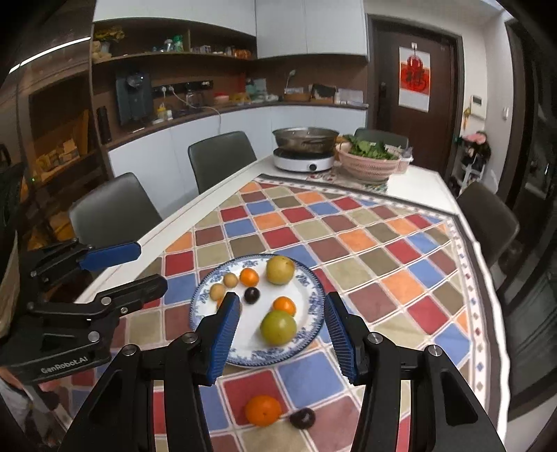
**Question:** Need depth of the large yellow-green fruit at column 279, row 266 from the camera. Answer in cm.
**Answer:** 34.3

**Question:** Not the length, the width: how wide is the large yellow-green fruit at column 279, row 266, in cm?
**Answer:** 4.5

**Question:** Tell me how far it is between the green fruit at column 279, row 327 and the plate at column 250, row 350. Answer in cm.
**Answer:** 5.8

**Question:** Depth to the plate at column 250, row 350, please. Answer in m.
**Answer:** 0.263

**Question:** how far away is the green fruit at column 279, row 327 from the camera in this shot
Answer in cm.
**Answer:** 25.4

